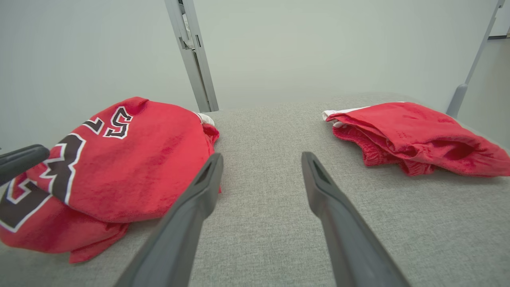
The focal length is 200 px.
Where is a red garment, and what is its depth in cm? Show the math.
Position in the image: (117, 172)
Endpoints: (68, 135), (138, 220)
Size in pixels = √((138 − 68)² + (220 − 135)²) = 110 px
Real size ≈ 10.3 cm
Distance from the camera = focal length × real size ÷ size in pixels = 200 × 10.3 ÷ 110 = 18.7 cm
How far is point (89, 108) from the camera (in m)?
0.736
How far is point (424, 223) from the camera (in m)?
0.176
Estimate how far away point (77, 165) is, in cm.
16.3
